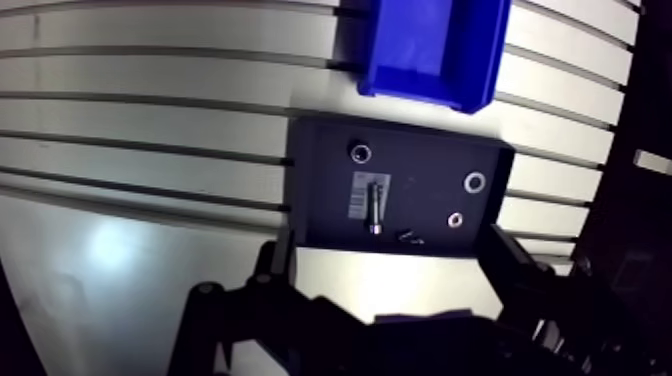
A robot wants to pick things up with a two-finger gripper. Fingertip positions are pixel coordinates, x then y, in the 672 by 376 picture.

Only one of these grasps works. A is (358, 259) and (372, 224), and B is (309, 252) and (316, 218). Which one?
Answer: A

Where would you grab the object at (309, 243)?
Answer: [[387, 260], [395, 227]]

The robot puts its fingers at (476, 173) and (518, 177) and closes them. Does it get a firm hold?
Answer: Yes

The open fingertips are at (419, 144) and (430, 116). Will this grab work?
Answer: Yes

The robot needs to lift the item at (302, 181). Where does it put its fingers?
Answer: [[409, 141], [413, 114]]

